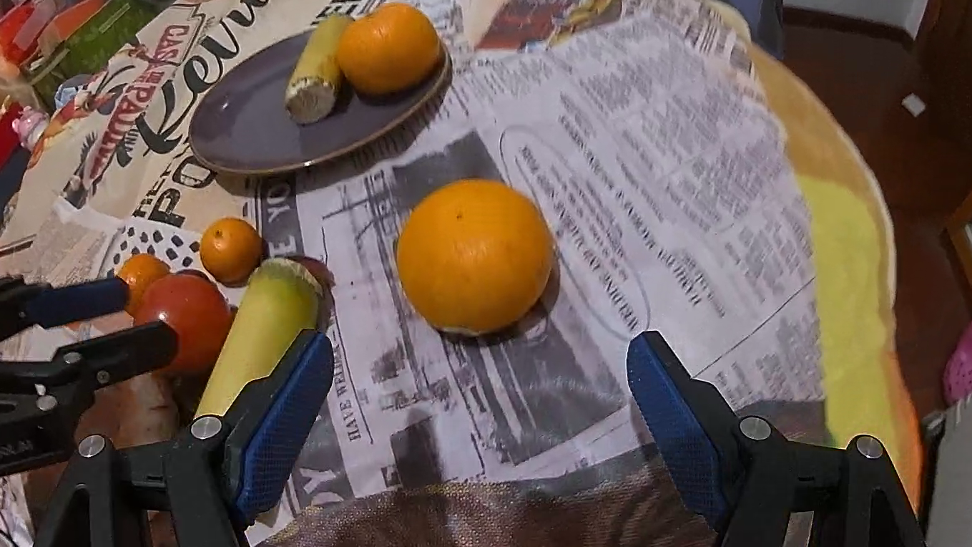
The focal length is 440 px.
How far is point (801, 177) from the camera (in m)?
0.199
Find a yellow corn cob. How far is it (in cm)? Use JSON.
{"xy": [282, 298], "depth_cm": 17.4}
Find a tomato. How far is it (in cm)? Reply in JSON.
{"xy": [187, 301], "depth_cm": 15.9}
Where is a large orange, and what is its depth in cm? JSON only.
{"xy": [476, 246], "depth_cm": 15.7}
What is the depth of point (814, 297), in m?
0.160
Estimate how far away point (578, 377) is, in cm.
15.9
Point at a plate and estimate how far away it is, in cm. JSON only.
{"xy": [242, 130], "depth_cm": 27.8}
